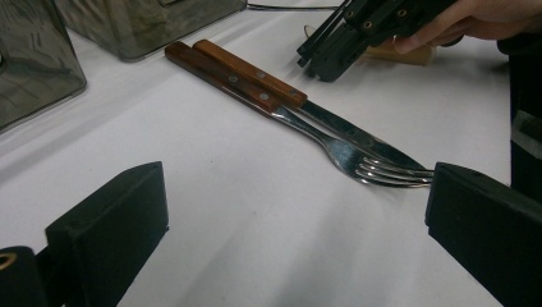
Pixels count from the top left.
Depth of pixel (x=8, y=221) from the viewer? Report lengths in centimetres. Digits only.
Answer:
12.3
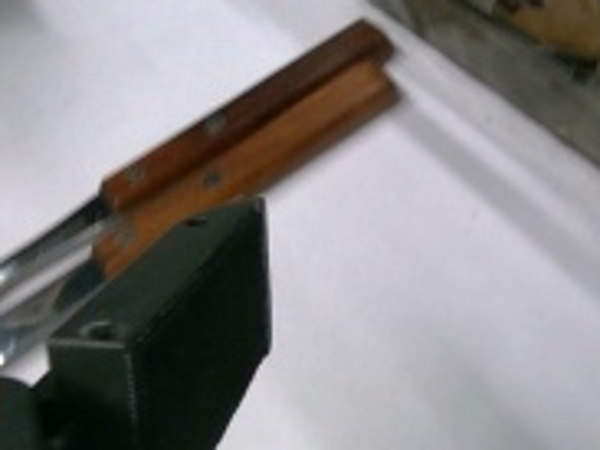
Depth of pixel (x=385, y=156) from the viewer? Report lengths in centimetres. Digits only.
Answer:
21.1
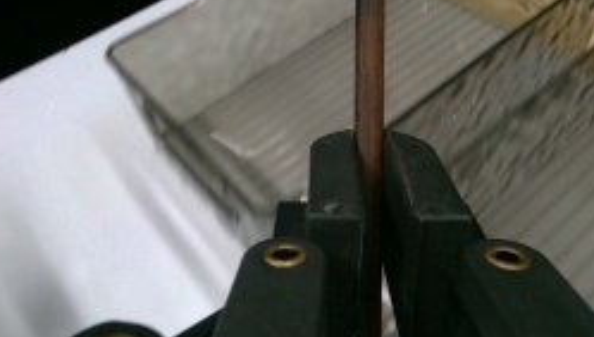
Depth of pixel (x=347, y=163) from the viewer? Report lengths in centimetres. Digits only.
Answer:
8.8
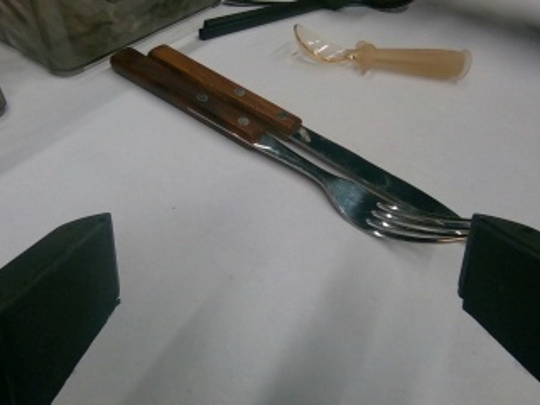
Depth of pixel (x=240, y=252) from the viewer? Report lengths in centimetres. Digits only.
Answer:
14.9
